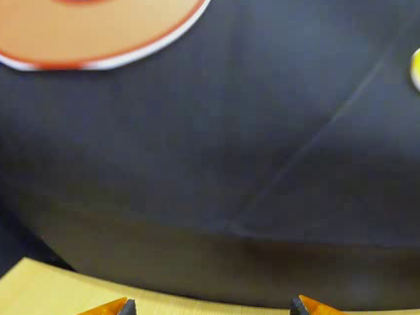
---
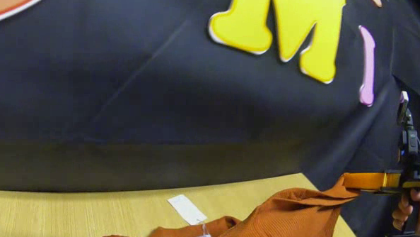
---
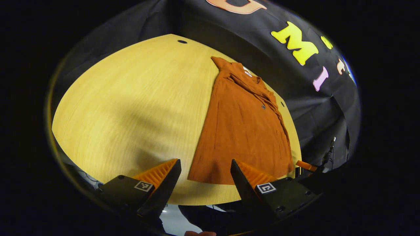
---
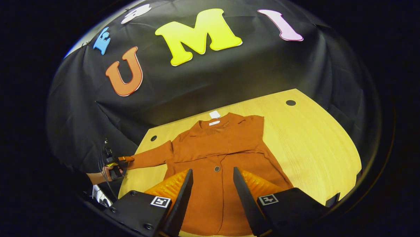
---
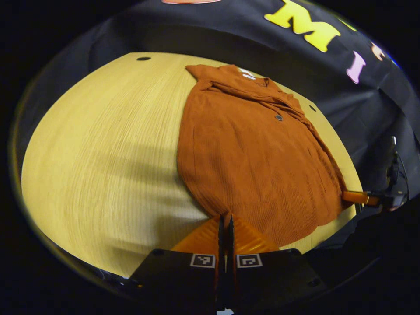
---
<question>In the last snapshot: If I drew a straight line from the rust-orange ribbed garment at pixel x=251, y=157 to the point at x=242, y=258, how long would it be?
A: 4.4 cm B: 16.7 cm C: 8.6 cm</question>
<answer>B</answer>
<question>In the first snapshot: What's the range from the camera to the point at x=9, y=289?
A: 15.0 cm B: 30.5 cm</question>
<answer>B</answer>
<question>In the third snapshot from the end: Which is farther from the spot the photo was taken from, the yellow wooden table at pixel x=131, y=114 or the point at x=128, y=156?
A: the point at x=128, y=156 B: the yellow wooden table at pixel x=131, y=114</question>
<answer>B</answer>
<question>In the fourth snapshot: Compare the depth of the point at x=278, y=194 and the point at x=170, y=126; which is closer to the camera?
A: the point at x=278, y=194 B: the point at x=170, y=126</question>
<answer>A</answer>
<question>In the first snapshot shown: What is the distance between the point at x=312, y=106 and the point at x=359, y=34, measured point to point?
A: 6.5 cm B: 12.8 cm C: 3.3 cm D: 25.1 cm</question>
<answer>A</answer>
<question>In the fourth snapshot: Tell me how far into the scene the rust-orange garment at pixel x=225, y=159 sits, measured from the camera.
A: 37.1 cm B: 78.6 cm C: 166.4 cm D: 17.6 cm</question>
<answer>A</answer>
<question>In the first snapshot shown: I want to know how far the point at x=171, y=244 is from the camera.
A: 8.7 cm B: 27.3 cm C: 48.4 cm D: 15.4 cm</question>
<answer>B</answer>
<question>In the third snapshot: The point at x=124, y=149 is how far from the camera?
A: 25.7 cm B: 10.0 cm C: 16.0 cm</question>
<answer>B</answer>
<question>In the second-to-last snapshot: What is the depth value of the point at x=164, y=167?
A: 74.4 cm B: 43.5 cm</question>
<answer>B</answer>
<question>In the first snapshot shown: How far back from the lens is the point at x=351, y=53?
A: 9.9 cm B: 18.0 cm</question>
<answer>B</answer>
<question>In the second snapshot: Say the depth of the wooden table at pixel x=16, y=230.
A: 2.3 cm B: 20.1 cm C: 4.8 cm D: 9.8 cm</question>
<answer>B</answer>
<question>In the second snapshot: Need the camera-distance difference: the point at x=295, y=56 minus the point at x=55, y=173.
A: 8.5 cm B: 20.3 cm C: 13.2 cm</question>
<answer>A</answer>
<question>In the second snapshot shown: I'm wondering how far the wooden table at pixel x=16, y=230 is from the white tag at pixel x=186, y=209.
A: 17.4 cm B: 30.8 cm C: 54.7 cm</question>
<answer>B</answer>
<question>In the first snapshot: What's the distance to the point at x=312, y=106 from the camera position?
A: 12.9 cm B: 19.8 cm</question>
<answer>B</answer>
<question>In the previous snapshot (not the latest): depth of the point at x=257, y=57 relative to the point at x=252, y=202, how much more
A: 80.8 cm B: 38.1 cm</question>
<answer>B</answer>
